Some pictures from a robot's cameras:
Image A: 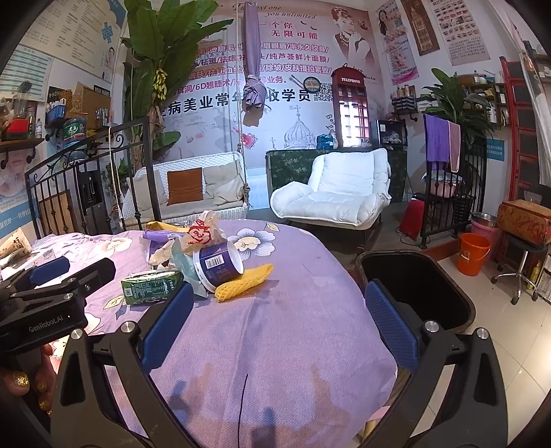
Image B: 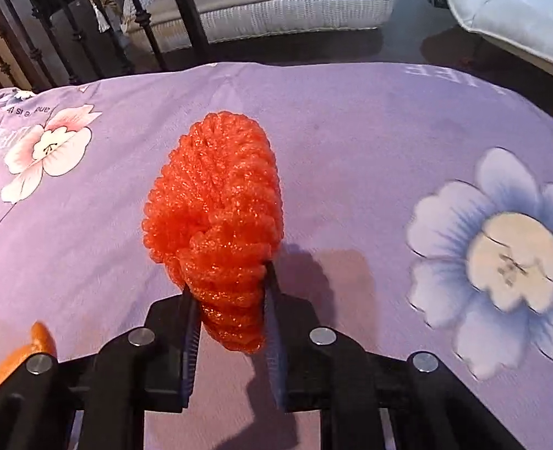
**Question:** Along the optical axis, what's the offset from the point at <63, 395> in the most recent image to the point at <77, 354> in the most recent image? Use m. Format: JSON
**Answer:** {"estimate_m": 0.12}

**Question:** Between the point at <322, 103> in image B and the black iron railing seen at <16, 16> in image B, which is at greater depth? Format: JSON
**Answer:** {"estimate": "black iron railing seen at <16, 16> in image B"}

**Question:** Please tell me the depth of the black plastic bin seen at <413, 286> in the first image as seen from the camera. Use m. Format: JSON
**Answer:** {"estimate_m": 0.46}

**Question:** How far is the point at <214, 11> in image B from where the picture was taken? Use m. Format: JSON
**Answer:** {"estimate_m": 1.03}

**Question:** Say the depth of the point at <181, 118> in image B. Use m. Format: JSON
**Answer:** {"estimate_m": 0.29}

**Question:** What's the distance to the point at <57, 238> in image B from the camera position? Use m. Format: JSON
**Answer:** {"estimate_m": 0.24}

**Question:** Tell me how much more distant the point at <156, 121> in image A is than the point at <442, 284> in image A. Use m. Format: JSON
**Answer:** {"estimate_m": 1.53}

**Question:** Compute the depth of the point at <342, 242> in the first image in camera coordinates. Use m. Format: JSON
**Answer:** {"estimate_m": 1.58}

